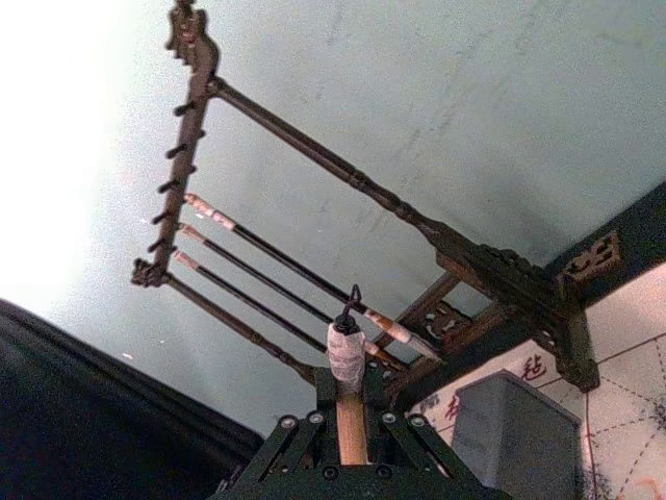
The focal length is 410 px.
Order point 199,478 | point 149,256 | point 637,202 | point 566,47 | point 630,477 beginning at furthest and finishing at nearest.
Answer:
point 199,478 → point 149,256 → point 637,202 → point 566,47 → point 630,477

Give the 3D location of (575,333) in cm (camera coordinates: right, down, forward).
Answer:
(17.3, 5.9, 28.6)

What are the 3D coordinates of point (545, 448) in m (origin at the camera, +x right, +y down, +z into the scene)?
(0.125, 0.115, 0.236)

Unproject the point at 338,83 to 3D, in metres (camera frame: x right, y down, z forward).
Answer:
(0.007, -0.151, 0.370)

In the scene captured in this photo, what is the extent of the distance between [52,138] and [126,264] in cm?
23.5

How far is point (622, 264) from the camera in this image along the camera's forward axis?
305 mm

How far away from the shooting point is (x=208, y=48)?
0.276 metres

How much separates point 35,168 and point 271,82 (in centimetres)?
46.0

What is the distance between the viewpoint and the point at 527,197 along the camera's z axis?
37.3 cm

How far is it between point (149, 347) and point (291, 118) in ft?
2.317

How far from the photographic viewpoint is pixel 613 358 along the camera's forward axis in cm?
26.3

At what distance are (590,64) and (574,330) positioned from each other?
0.191m

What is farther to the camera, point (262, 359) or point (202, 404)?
point (202, 404)

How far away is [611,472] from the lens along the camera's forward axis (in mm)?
222

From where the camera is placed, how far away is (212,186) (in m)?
0.510

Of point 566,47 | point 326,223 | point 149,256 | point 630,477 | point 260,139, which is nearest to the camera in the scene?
point 630,477

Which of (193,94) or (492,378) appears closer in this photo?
(492,378)

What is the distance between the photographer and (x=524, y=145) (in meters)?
0.345

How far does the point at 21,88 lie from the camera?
522 mm

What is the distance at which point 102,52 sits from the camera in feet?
1.460

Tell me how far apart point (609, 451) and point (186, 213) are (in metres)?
0.506

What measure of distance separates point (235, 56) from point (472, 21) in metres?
0.214

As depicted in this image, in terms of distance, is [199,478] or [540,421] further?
[199,478]
